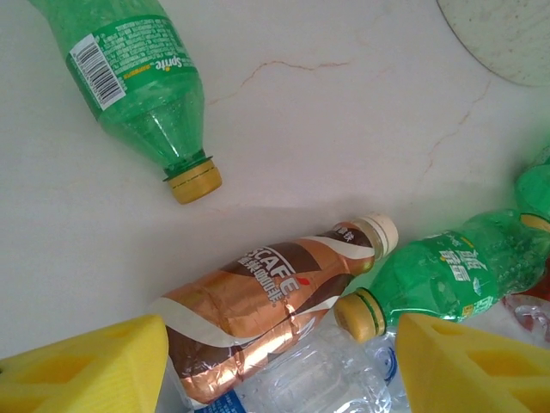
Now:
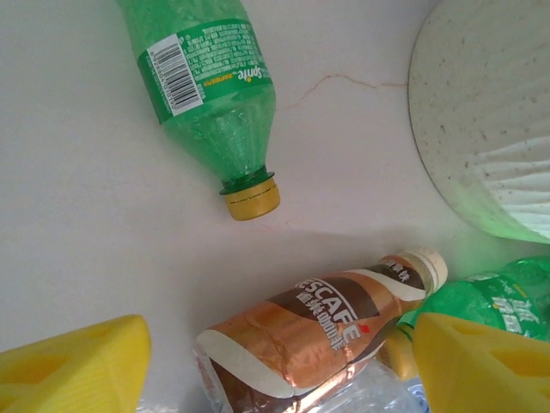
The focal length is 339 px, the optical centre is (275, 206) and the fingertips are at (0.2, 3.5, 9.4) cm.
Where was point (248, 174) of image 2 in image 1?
[186, 158]
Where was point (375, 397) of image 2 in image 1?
[330, 356]
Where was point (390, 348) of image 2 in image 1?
[345, 311]
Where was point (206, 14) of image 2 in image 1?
[119, 13]
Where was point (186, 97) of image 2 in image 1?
[110, 91]
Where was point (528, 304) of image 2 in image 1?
[474, 253]
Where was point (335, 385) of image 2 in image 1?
[284, 341]
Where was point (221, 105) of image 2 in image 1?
[143, 95]
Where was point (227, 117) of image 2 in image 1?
[151, 105]
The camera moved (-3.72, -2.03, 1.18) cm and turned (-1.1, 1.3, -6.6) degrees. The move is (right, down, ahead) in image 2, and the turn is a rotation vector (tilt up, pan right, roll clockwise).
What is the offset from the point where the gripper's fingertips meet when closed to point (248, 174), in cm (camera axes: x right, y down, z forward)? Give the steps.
Same point in image 1: (186, 158)
Lens distortion: small
Without the rotation = (186, 158) rotated by (1.1, -1.3, 6.6) degrees = (184, 141)
Disparity in x = 184 - 248 = -64 px
Pixels from centre = 184 - 275 = -91 px
Depth = (focal length * move right - pixels from centre * move ahead) / disparity = (339 * (-3.72) - (-91) * 1.18) / (-64) = (-1261.08 - (-107.38)) / (-64) = -1153.7 / (-64) = 18.0 cm
Right of the camera = (x - centre x) * depth / focal length = (248 - 275) * 18.0 / 339 = -1.4 cm
Down from the camera = (y - centre y) * depth / focal length = (174 - 206) * 18.0 / 339 = -1.7 cm
From the fingertips = (right, down, depth) - fingertips = (-1.4, -1.7, 18.0) - (0.2, 3.5, 9.4) = (-1.6, -5.2, 8.6) cm
Between the fingers? no
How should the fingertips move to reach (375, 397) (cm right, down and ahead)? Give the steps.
Same point in image 1: (330, 356)
Lens distortion: small
Without the rotation = (330, 356) rotated by (1.1, -1.3, 6.6) degrees = (305, 353)
Disparity in x = 305 - 375 = -70 px
Pixels from centre = 305 - 275 = 30 px
Depth = (focal length * move right - pixels from centre * move ahead) / disparity = (339 * (-3.72) - 30 * 1.18) / (-70) = (-1261.08 - 35.4) / (-70) = -1296.48 / (-70) = 18.5 cm
Right of the camera ≈ 5.6 cm
Down from the camera ≈ 10.5 cm
From the fingertips = (right, down, depth) - fingertips = (5.6, 10.5, 18.5) - (0.2, 3.5, 9.4) = (5.4, 7.0, 9.1) cm
Between the fingers? no
